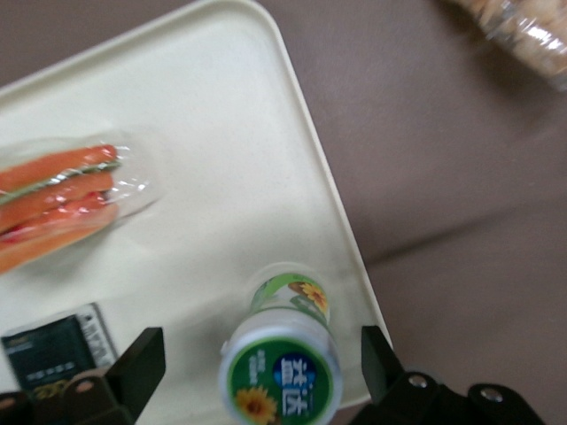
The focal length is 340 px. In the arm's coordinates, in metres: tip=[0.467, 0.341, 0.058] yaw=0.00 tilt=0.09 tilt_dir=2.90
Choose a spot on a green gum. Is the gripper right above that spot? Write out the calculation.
Green gum: at (282, 377)
Spot straight below the gripper: (266, 330)
Gap right in the picture ≈ 0.008 m
Gap up in the picture ≈ -0.016 m
Picture right, in the arm's axes = (cos(yaw), sin(yaw)) = (cos(0.00), sin(0.00)) = (1.000, 0.000)
Picture up, in the arm's axes = (-sin(yaw), cos(yaw)) = (0.000, 1.000)
Move = gap right × picture right + gap up × picture up = 0.008 × (1.000, 0.000) + (-0.016) × (0.000, 1.000) = (0.008, -0.016) m
Target = tip + move = (0.467, 0.341) + (0.008, -0.016) = (0.475, 0.325) m
Distance to move = √(0.008² + (-0.016)²) = 0.018 m
Lined up (within 0.02 m)? 0.018 < 0.02, so yes
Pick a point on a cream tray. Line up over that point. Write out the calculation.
Cream tray: at (221, 133)
Spot straight below the gripper: (266, 330)
Gap right in the picture ≈ -0.038 m
Gap up in the picture ≈ 0.097 m
Picture right, in the arm's axes = (cos(yaw), sin(yaw)) = (cos(0.00), sin(0.00)) = (1.000, 0.000)
Picture up, in the arm's axes = (-sin(yaw), cos(yaw)) = (0.000, 1.000)
Move = gap right × picture right + gap up × picture up = -0.038 × (1.000, 0.000) + 0.097 × (0.000, 1.000) = (-0.038, 0.097) m
Target = tip + move = (0.467, 0.341) + (-0.038, 0.097) = (0.429, 0.438) m
Distance to move = √((-0.038)² + 0.097²) = 0.104 m
Lined up before the move (within 0.02 m)? 0.104 ≥ 0.02, so no
